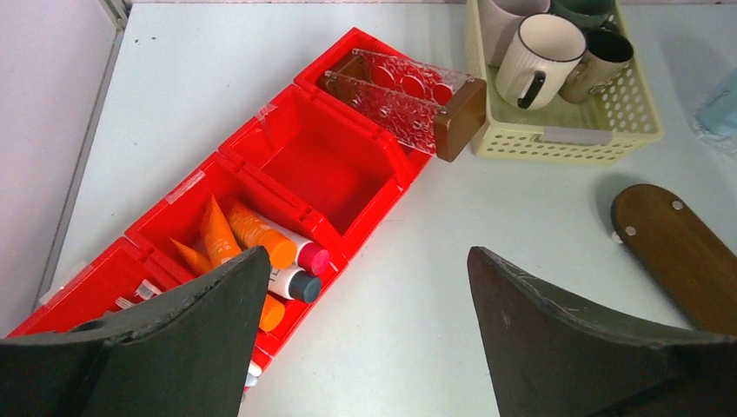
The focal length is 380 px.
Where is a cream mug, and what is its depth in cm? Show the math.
Location: (546, 49)
Endpoints: (509, 47), (567, 76)
Size in pixels = sqrt((567 - 509)^2 + (76 - 47)^2) = 65 px
Actual size ≈ 8.0 cm
Depth = focal length * actual size / size in pixels = 380 * 8.0 / 65 = 46.8 cm
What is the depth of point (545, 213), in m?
0.47
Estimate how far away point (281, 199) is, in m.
0.38
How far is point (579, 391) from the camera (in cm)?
6.9
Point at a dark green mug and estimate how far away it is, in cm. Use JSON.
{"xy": [584, 17], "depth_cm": 49.2}
